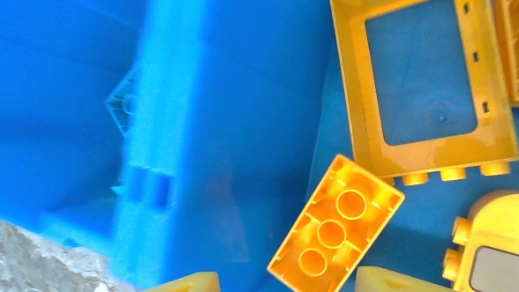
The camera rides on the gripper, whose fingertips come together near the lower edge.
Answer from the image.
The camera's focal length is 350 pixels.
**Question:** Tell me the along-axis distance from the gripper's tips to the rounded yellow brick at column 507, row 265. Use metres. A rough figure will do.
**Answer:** 0.03 metres

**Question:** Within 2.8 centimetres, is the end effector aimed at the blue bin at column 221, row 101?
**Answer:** no

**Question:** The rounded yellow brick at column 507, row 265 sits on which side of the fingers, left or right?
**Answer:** right

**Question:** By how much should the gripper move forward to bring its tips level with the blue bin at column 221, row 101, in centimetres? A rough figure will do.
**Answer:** 4 centimetres

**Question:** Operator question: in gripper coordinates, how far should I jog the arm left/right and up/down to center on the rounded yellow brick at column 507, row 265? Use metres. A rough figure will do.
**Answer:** right by 0.08 metres, down by 0.02 metres

